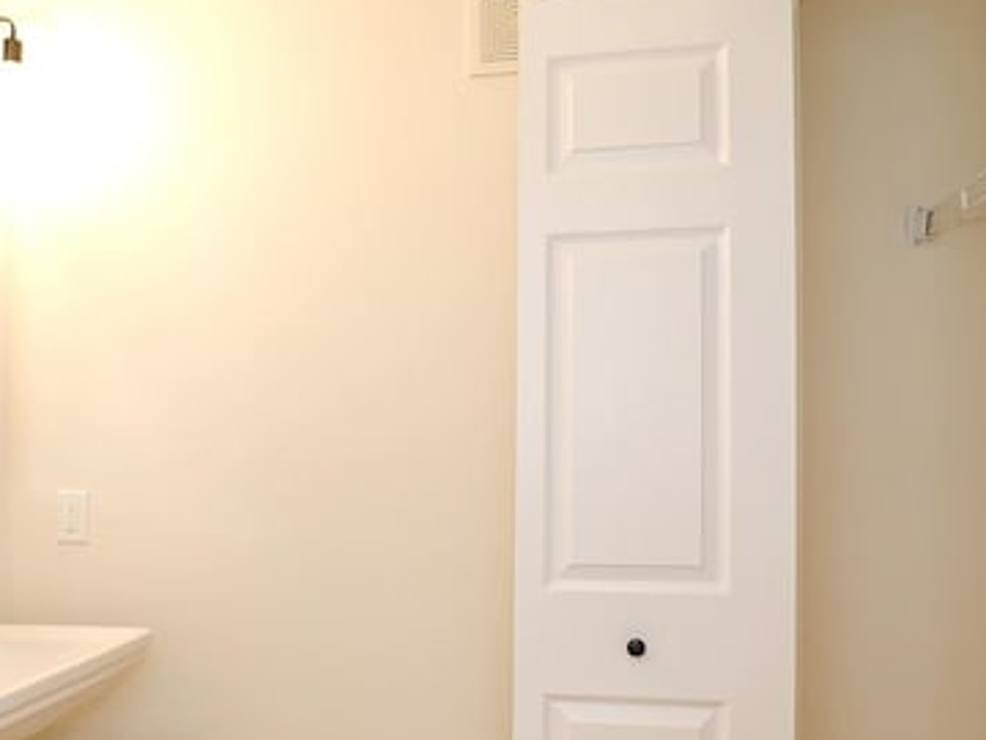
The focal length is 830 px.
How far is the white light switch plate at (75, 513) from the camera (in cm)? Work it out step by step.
Opposite edges: (72, 488), (72, 545)
Real span ≈ 14.5 cm
Span in pixels = 545 - 488 = 57 px
Distance = focal length × real span / span in pixels = 830 × 14.5 / 57 = 211.1 cm
